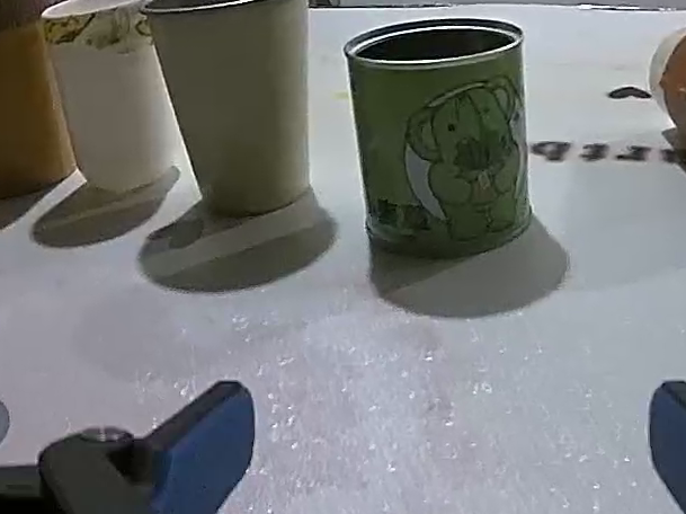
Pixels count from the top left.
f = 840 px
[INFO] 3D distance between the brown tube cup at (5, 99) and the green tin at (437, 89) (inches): 10.3
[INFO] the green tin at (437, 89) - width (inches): 2.6
